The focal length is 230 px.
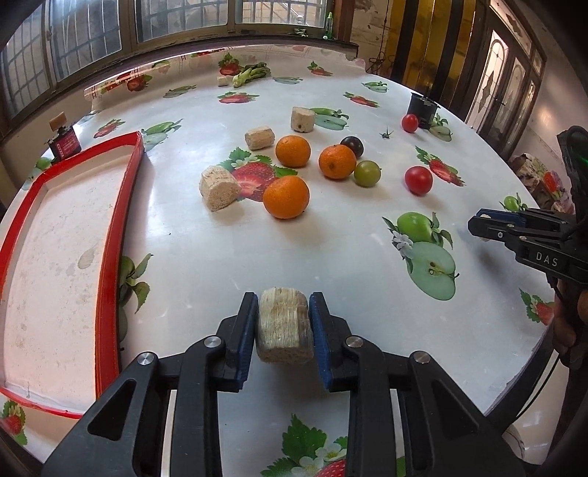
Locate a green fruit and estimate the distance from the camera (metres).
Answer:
(366, 173), 0.200 metres

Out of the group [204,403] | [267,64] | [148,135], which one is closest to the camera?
[204,403]

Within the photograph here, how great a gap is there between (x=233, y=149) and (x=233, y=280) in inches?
6.48

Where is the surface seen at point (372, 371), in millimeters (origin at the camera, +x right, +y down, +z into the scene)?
(30, 43, 62)

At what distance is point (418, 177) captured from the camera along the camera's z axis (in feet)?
0.651

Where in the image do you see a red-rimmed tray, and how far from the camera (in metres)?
[110, 239], 0.128 metres

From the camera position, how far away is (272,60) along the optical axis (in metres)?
0.506

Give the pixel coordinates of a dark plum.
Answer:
[352,146]

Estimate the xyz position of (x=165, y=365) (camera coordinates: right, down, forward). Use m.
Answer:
(-0.045, 0.048, 0.068)

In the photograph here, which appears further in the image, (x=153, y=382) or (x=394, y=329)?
(x=394, y=329)

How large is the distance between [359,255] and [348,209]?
0.156 feet

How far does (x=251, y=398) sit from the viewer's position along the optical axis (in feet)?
0.337

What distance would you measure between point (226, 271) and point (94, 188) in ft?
0.713

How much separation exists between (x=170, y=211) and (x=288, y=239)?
108 mm

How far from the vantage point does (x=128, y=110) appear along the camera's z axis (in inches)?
15.08

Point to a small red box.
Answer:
[65, 143]

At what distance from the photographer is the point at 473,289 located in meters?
0.144

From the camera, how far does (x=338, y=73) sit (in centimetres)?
57.0

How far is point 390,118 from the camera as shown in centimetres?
34.8

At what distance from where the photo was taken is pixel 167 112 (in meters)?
0.337

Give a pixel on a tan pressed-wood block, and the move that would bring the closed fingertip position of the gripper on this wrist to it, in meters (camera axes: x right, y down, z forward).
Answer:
(285, 330), offset (0.002, 0.006, -0.034)

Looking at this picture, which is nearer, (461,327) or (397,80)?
(461,327)
